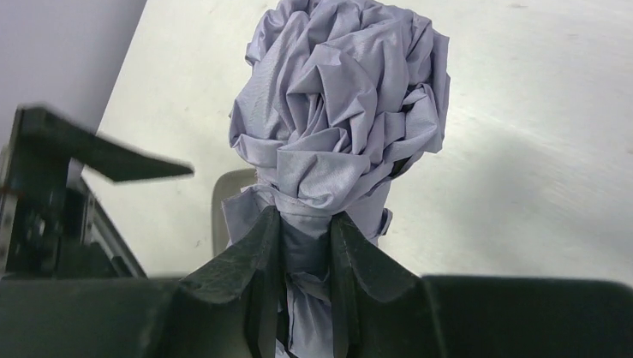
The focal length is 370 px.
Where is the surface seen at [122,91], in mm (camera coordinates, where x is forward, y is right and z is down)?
(646, -344, -155)

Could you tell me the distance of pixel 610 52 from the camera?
25.8 cm

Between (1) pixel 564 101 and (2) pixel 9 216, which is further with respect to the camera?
(1) pixel 564 101

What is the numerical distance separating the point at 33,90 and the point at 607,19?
0.780 meters

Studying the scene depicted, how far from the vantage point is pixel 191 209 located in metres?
0.506

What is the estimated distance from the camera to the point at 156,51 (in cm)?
59.3

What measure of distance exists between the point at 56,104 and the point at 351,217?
0.729 meters

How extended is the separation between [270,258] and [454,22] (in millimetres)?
303

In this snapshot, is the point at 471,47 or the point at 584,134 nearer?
the point at 584,134

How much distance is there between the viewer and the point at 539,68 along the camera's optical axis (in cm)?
28.3

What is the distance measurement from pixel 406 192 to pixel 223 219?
9.48 inches

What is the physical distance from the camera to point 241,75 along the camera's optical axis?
47.2cm

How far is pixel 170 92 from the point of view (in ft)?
1.836

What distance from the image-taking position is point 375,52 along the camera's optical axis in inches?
4.60

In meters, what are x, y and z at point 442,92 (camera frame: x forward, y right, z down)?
(0.136, 0.046, -0.032)

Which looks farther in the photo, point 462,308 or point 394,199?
point 394,199

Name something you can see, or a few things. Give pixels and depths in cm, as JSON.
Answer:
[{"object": "umbrella", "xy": [342, 93], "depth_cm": 11.4}]

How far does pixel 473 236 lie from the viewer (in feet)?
0.984
